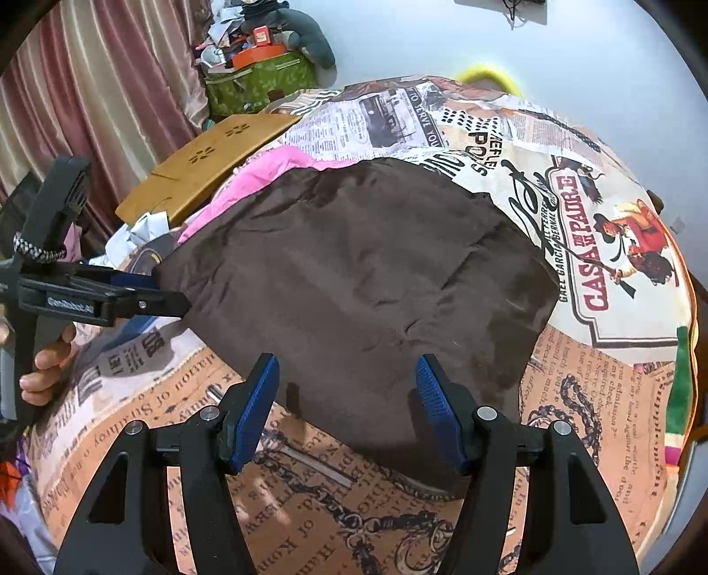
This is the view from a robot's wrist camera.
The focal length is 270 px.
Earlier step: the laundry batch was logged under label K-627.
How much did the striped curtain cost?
Can't tell from the photo
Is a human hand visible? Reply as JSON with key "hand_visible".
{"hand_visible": true}
Going by depth from the camera, is the green box at (261, 84) the nearer one relative to the dark brown garment at (354, 274)? True or false?
false
ok so point (452, 300) and the crumpled pink garment at (275, 166), which one is further away from the camera in this shot
crumpled pink garment at (275, 166)
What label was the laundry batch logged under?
K-627
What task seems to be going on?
Handling or folding cloth on a bed
Find the distance between the spot at (208, 168) and the camera. (in cm)
54.4
